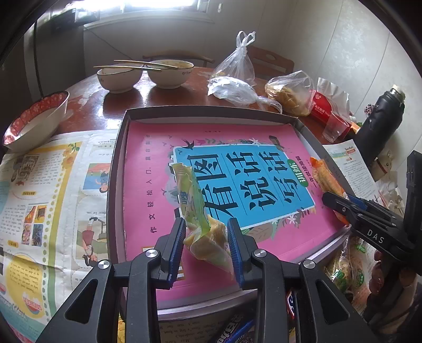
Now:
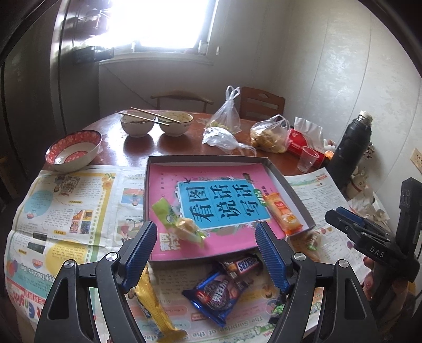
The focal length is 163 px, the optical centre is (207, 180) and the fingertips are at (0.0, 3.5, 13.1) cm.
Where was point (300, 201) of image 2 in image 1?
[345, 180]
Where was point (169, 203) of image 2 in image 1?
[160, 185]
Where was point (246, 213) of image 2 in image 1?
[284, 199]
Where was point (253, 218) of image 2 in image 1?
[294, 207]
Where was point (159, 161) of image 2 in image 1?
[144, 117]
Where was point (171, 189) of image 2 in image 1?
[162, 160]
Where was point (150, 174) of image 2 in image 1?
[129, 136]
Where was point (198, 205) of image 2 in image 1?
[209, 187]
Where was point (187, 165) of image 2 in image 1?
[188, 121]
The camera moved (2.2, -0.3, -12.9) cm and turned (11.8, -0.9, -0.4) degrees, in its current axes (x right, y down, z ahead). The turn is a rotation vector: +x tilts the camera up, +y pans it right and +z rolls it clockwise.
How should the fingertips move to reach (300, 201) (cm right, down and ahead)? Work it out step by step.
Same point in image 1: (345, 180)
Lens distortion: too large to triangulate
Depth by eye: about 31.0 cm
Right of the camera: about 20.0 cm
Down from the camera: about 4.5 cm
Offset = (right, down, depth) - fingertips = (20.0, 4.5, 31.0) - (0.0, 3.5, 13.1) = (20.0, 1.0, 17.9) cm
Would the fingertips close on that exact spot? no
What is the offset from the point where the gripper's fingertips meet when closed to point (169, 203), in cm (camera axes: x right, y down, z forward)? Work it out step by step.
Same point in image 1: (160, 185)
Lens distortion: small
With the camera's turn undone = (160, 185) rotated by (-11.8, 0.9, 0.4) degrees = (161, 219)
Shift in y = 219 - 203 = 16 px
Pixels from centre = 219 - 180 = 39 px
Depth = (focal length * move down - pixels from centre * move ahead) / shift = (163 * (-0.3) - 39 * (-12.9)) / 16 = (-48.9 - (-503.1)) / 16 = 454.2 / 16 = 28.4 cm
Right of the camera: about -6.8 cm
Down from the camera: about 4.0 cm
Offset = (right, down, depth) - fingertips = (-6.8, 4.0, 28.4) - (0.0, 3.5, 13.1) = (-6.8, 0.5, 15.3) cm
Would the fingertips close on that exact spot? no
